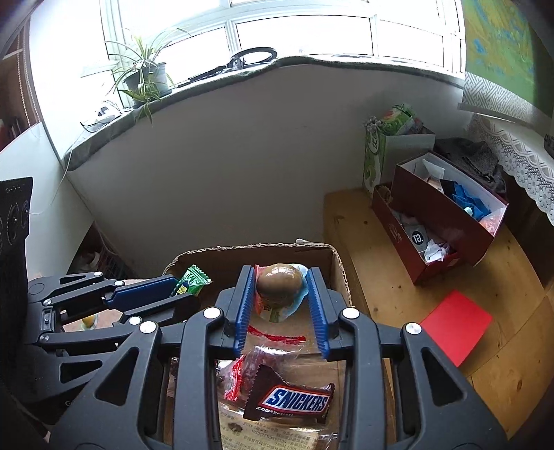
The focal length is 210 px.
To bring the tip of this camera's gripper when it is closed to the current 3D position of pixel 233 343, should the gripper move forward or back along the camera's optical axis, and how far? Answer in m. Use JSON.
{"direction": "back", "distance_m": 0.063}

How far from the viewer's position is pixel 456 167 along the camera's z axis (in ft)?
1.41

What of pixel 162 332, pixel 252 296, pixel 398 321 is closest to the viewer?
pixel 162 332

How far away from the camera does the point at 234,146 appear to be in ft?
1.87

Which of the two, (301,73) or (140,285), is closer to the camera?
(140,285)

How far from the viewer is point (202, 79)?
2.677 ft

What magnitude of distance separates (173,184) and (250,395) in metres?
0.65

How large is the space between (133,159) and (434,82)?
0.99 metres

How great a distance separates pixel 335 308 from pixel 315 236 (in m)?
0.78

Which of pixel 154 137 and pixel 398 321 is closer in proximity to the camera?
pixel 398 321

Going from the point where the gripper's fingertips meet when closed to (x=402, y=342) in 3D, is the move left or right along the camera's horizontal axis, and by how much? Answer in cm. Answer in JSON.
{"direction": "right", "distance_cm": 4.5}

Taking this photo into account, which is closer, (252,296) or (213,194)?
(252,296)

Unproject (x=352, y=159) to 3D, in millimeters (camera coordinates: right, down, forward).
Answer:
(236, -188, 637)

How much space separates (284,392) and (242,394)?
0.04 meters

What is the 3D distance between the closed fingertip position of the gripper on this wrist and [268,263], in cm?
6.8

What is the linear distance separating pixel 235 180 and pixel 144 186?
31.3 centimetres

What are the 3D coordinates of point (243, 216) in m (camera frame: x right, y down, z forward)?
(-0.122, -0.007, 0.740)

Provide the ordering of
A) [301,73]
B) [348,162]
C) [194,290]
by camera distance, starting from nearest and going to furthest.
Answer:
[194,290]
[301,73]
[348,162]

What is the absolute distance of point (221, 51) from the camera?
36.27 inches

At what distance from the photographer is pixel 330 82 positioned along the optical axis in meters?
0.47

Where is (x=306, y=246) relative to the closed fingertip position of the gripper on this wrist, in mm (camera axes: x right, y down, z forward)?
(23, -13, 50)

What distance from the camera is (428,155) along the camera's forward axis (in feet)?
1.59

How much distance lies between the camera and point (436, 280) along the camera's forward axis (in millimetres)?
405

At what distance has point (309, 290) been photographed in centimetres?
10.5

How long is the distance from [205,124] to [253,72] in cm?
18.9

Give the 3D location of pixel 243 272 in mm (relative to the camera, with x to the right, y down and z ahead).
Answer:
(-19, 29, 112)

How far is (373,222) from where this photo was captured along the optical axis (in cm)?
58.9
